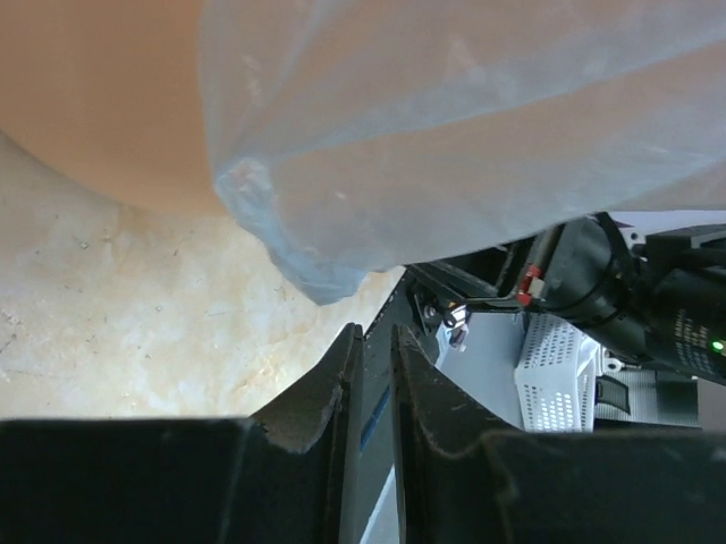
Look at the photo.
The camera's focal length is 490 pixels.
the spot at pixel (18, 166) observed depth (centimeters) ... 18.2
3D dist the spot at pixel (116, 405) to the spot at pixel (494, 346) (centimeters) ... 62.3
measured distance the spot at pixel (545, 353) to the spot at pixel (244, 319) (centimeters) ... 69.0
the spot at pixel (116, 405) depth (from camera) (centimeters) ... 21.2
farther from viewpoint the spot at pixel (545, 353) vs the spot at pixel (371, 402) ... spot at pixel (545, 353)
